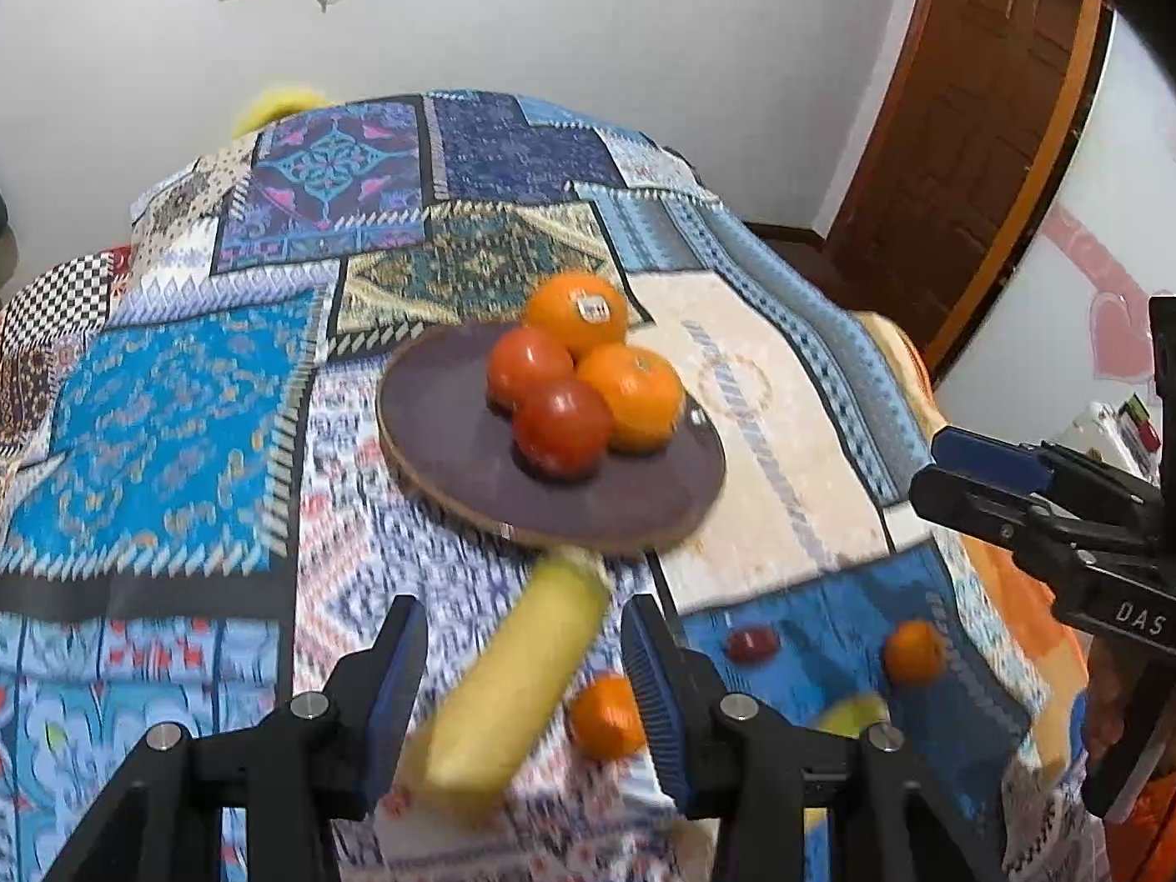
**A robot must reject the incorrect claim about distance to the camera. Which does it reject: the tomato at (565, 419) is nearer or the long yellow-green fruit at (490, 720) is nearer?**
the tomato is nearer

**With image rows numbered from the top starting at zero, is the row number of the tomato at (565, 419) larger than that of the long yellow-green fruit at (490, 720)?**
no

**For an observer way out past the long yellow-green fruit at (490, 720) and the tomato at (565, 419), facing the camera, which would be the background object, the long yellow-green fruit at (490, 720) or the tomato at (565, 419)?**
the long yellow-green fruit

